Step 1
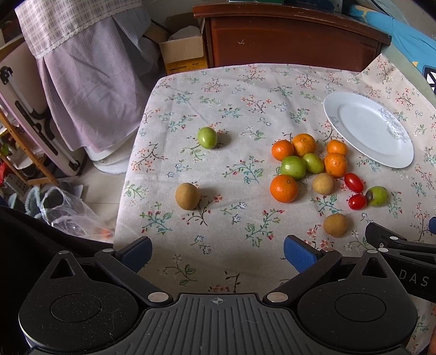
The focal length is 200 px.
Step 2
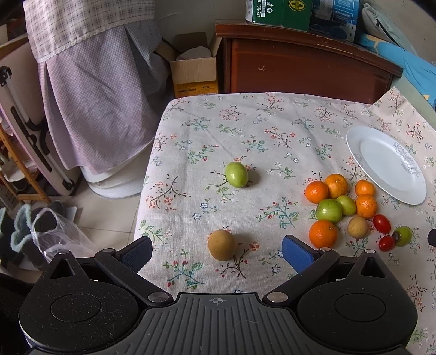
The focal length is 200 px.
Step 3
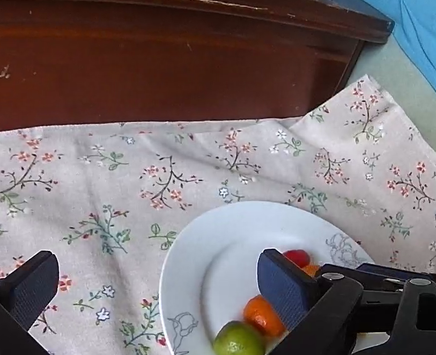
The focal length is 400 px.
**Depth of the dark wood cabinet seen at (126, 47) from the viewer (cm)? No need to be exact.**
Depth: 31 centimeters.

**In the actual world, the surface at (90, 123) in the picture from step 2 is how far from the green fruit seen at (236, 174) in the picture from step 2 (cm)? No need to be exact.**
The distance is about 44 centimeters.

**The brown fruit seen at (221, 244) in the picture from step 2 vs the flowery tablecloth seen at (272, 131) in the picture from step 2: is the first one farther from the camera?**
No.

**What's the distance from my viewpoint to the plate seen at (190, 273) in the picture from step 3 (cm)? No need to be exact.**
Close to 28 centimeters.

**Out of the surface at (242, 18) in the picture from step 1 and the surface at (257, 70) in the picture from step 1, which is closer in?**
That's the surface at (242, 18) in the picture from step 1.

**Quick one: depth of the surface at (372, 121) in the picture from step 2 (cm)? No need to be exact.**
I'd say 38 centimeters.

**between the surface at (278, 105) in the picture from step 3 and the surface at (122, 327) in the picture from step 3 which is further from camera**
the surface at (278, 105) in the picture from step 3

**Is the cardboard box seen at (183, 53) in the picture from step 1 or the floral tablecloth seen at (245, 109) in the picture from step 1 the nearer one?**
The floral tablecloth is nearer.

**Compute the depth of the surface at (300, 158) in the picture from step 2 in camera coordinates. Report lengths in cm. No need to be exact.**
About 30 centimeters.

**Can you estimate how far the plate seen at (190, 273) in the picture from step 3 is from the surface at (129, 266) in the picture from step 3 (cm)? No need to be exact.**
Around 4 centimeters, point to point.

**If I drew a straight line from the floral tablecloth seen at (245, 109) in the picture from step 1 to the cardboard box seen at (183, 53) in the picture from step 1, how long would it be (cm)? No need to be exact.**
That's roughly 33 centimeters.

